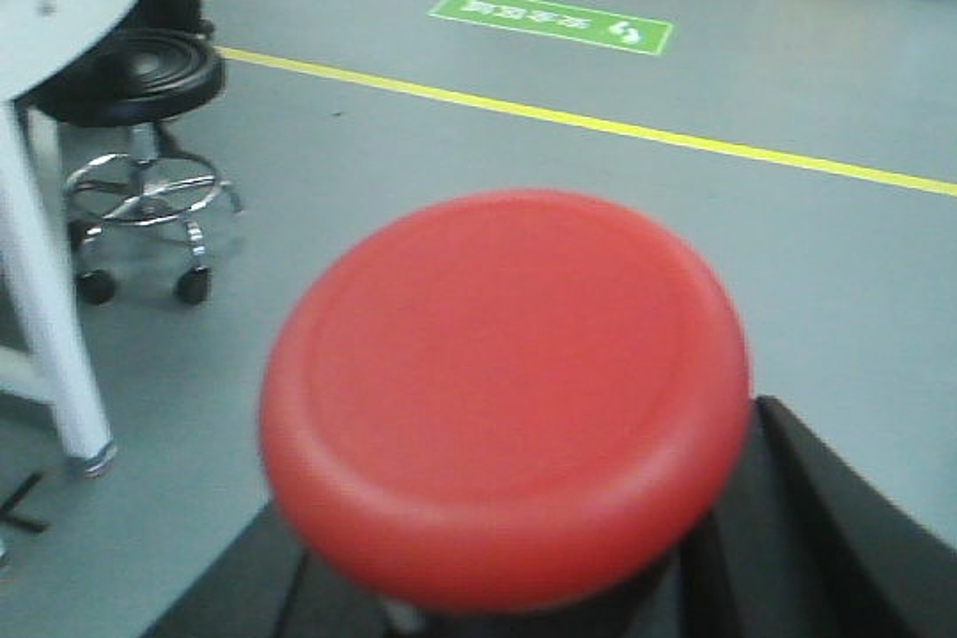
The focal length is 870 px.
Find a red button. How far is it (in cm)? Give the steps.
Position in the image: (505, 392)
Opposite edges: (263, 402), (748, 402)
Apparent size = 748 - 263 = 485 px
Actual size ≈ 4.1 cm
Distance from the camera = focal length × actual size / apparent size = 870 × 4.1 / 485 = 7.4 cm
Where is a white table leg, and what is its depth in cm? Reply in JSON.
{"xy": [45, 309], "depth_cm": 119.8}
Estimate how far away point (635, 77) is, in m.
2.634
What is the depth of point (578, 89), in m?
2.547
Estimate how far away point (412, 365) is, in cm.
7.5
